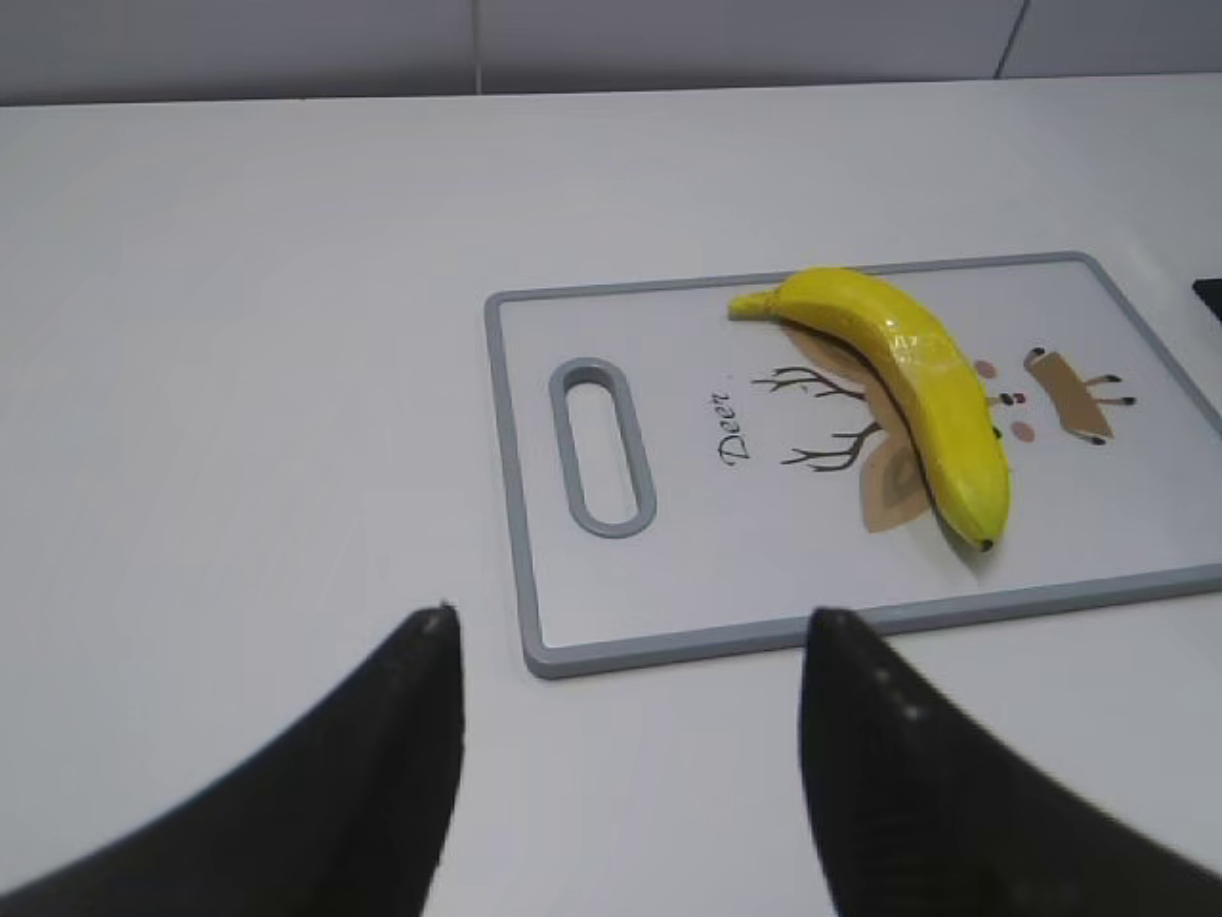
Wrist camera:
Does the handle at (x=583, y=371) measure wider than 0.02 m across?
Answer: yes
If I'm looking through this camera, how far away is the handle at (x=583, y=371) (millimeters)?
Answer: 477 mm
